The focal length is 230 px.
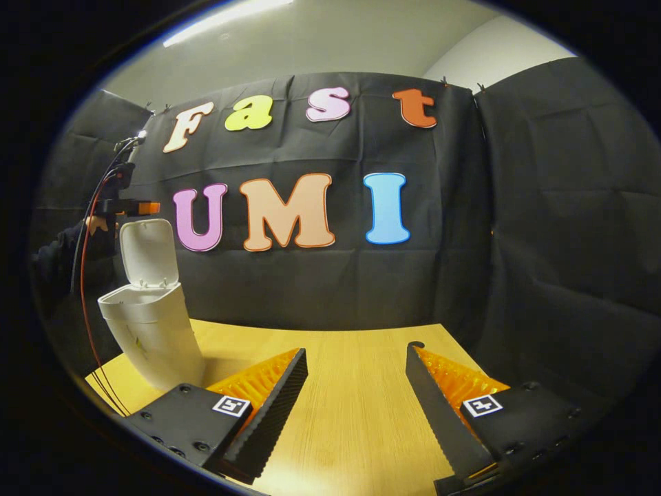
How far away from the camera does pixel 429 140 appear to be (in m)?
0.763

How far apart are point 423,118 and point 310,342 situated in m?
1.085

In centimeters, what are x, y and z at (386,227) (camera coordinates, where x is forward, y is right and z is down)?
(76.3, 19.2, -8.3)

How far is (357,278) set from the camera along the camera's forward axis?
783 mm

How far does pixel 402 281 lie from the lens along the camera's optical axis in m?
0.760

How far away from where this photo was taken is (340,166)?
0.778 meters

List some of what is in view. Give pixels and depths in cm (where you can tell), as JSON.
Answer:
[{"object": "wooden table", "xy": [347, 420], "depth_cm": 31.1}, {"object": "white desktop bin", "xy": [153, 337]}]

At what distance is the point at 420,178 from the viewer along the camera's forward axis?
0.757 meters

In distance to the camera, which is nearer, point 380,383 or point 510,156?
point 380,383

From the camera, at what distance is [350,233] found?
779 millimetres

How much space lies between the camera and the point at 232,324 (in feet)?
2.750

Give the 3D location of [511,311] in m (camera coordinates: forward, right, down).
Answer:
(0.621, 0.679, 0.256)

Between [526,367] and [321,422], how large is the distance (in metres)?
0.773

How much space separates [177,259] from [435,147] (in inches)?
46.95

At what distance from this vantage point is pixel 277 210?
31.36 inches

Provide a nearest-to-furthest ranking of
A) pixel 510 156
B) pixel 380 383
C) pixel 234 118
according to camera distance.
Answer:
pixel 380 383, pixel 510 156, pixel 234 118

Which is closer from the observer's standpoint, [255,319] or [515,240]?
[515,240]

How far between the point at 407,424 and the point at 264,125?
1.185 metres
